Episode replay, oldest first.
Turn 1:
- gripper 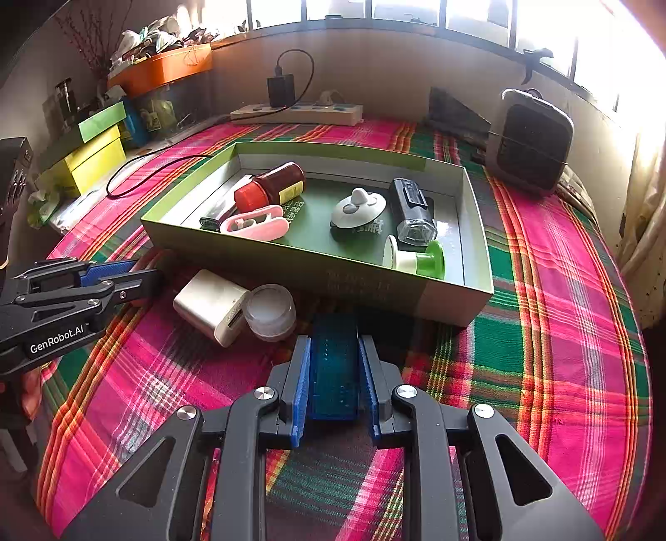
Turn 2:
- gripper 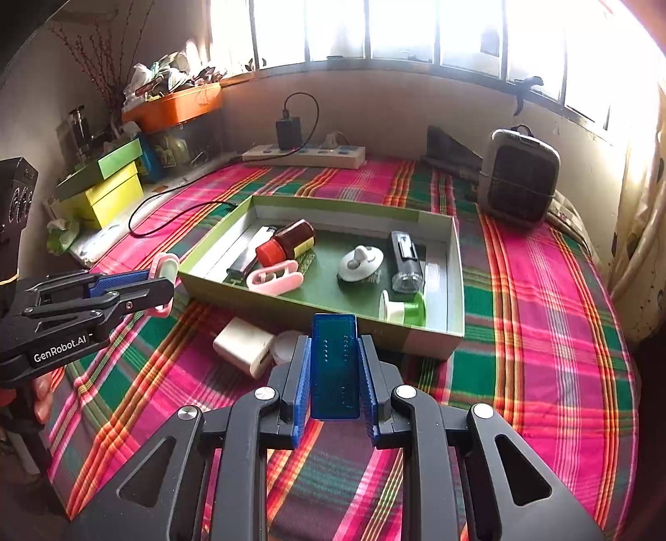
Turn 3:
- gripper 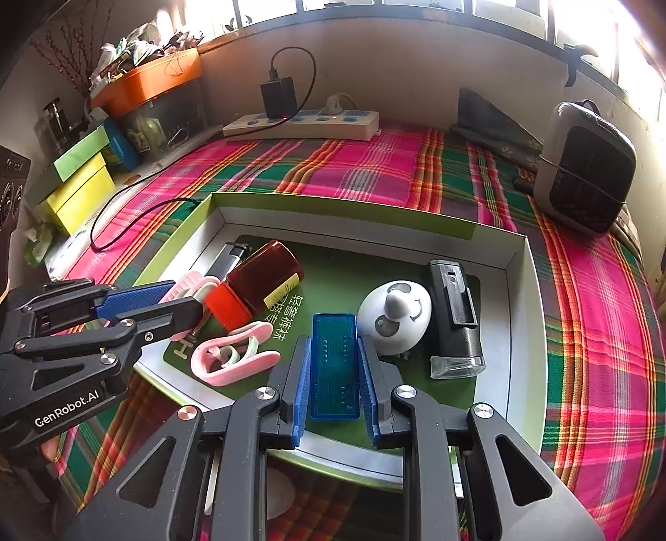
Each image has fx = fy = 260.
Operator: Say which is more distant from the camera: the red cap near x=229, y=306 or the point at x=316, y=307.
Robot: the point at x=316, y=307
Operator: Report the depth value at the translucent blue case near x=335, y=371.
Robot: 115 millimeters
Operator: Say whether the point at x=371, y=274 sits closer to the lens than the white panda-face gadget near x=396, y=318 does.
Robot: no
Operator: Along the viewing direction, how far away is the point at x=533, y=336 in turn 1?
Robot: 128 millimeters
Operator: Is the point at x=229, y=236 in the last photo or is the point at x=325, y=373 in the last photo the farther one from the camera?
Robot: the point at x=229, y=236 in the last photo
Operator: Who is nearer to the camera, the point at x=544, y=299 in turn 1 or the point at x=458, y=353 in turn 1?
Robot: the point at x=458, y=353 in turn 1
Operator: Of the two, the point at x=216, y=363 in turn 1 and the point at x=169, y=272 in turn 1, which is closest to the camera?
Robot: the point at x=216, y=363 in turn 1
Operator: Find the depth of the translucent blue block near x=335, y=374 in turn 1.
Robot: 112 millimeters
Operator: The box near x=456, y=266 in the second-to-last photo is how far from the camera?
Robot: 203 millimeters
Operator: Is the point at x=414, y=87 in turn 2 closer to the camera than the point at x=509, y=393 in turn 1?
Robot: no
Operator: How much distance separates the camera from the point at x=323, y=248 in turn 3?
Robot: 183 millimeters
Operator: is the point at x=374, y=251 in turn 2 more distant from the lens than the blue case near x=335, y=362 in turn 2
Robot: yes
